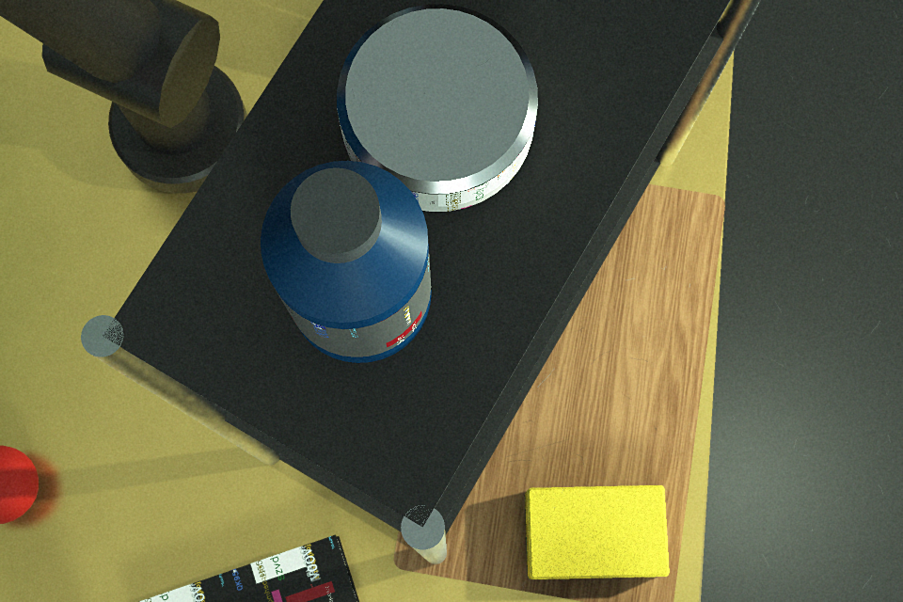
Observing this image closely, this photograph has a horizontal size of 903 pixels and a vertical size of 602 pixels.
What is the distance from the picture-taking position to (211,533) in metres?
1.04

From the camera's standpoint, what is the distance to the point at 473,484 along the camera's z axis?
1040 millimetres

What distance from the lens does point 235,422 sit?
2.599 ft

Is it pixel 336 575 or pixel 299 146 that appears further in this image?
pixel 336 575

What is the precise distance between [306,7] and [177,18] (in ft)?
0.84

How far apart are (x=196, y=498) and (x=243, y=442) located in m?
0.18

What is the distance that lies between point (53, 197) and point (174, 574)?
343 millimetres

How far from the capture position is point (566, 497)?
1.01 metres

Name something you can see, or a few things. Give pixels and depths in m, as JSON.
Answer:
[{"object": "can", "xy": [439, 103], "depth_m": 0.527}]

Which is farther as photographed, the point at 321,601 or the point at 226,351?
the point at 321,601

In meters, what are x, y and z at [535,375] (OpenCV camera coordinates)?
(0.071, 0.063, 1.060)

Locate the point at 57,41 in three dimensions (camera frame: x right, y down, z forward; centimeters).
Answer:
(-24.7, -16.3, 79.2)

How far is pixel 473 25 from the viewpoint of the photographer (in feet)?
1.75

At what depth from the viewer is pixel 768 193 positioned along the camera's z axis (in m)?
1.93

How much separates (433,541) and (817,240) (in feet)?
4.96

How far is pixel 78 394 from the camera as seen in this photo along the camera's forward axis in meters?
1.06

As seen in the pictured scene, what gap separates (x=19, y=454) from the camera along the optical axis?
39.91 inches

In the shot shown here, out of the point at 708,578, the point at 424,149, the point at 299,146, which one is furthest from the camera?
the point at 708,578
